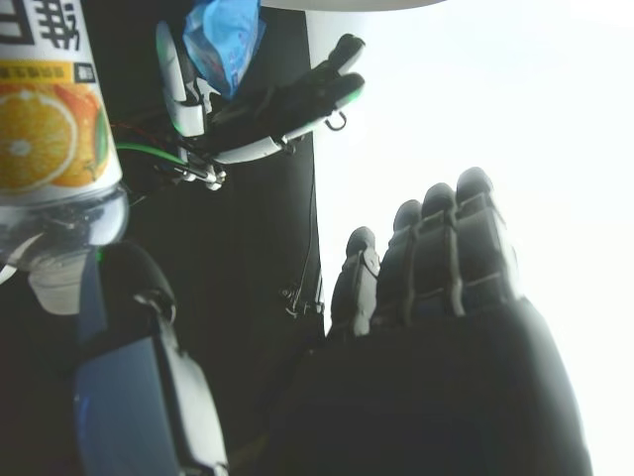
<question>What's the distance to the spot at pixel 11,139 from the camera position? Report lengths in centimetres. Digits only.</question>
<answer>10.1</answer>
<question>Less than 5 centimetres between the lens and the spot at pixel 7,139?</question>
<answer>no</answer>
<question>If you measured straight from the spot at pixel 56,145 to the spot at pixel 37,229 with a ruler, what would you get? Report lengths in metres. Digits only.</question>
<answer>0.035</answer>
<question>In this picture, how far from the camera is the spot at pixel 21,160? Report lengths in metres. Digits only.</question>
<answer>0.105</answer>
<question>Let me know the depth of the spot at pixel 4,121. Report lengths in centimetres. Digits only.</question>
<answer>9.9</answer>
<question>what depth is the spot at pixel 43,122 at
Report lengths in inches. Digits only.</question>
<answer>4.2</answer>
